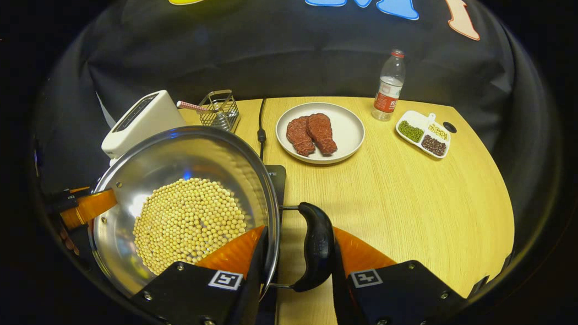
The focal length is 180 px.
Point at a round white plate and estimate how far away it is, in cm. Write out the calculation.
Position in the image: (347, 125)
Opposite edges: (276, 133), (364, 133)
Span in pixels = 364 - 276 = 88 px
Actual span ~ 20.7 cm
Depth = focal length * actual span / span in pixels = 180 * 20.7 / 88 = 42.3 cm
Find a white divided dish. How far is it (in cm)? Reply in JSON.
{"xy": [417, 120], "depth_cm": 40.9}
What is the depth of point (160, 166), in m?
0.20
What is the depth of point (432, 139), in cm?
36.2
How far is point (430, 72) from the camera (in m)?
0.40
